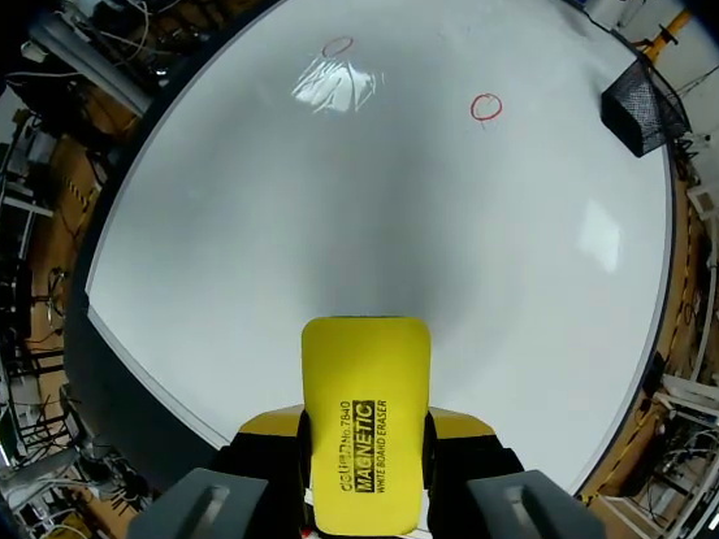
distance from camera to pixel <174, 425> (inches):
7.1
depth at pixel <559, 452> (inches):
5.9
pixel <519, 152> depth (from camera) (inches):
7.2
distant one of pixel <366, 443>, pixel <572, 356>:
pixel <572, 356>
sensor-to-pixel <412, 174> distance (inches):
7.3
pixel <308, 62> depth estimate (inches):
8.2
